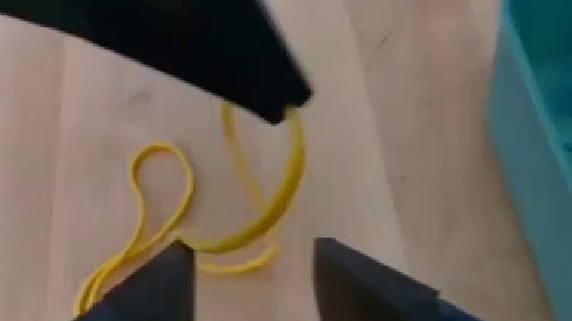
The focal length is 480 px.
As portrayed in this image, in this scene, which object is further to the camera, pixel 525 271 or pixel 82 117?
pixel 82 117

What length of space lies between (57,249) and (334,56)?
0.473ft

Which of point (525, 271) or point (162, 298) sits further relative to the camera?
point (525, 271)

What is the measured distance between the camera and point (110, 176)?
0.202m

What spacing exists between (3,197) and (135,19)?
0.169 meters

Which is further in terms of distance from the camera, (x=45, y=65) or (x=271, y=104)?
(x=45, y=65)

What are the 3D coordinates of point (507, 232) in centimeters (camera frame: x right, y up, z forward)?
(7.5, -2.5, 17.5)

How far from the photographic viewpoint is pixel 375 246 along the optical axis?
0.177 metres

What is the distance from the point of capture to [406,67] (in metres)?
0.208

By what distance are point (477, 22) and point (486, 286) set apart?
0.109 m

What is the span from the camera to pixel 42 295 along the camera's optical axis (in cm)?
18.2

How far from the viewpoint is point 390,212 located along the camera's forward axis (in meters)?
0.182

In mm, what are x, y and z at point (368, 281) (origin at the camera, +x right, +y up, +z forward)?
(14, -21, 83)

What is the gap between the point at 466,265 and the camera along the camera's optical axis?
17.1cm

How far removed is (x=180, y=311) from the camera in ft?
0.251

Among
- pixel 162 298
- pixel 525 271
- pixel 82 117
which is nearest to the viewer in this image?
pixel 162 298

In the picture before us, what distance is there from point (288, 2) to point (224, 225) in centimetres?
11.1

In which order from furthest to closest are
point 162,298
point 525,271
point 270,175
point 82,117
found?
point 82,117, point 270,175, point 525,271, point 162,298

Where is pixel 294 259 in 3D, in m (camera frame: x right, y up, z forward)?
(0.002, -0.037, 0.178)

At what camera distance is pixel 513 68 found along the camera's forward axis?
0.143 m

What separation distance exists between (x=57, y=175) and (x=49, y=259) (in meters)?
0.039

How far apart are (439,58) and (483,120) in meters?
0.032

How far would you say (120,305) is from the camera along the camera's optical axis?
67 millimetres
